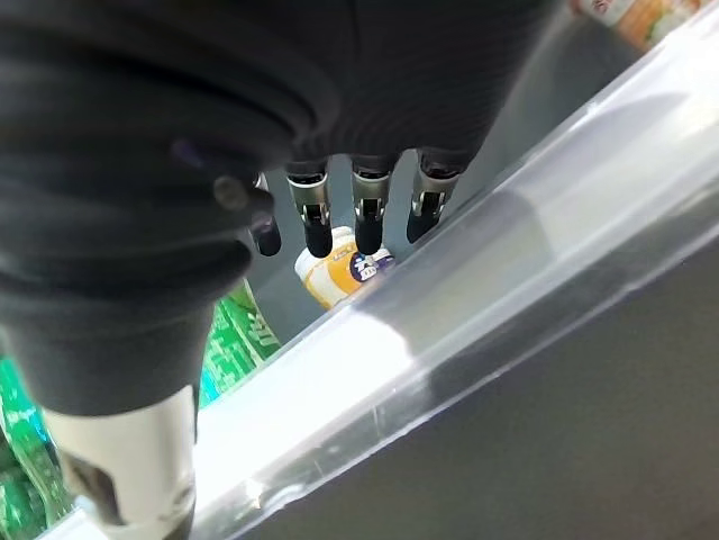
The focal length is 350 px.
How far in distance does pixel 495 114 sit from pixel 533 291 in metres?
0.058

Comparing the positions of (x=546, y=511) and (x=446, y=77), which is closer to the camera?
(x=446, y=77)

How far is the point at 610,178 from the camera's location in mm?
97

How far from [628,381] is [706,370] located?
0.079 feet

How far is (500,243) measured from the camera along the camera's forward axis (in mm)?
108

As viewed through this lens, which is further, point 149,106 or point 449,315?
point 449,315

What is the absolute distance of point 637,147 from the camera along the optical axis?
0.094 m

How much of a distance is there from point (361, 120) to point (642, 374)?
0.143 meters

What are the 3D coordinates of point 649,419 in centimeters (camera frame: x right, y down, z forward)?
(11.6, 4.9, 13.1)

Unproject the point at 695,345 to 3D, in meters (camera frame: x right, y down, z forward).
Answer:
(0.126, 0.021, 0.124)

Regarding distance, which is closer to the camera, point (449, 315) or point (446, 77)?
point (446, 77)

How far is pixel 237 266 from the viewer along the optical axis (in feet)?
0.217

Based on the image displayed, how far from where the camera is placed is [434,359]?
0.372 ft

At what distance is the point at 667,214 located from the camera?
0.093 meters

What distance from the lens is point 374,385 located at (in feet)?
0.386

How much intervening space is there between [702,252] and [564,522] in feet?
0.388

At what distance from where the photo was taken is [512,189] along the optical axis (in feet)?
0.358
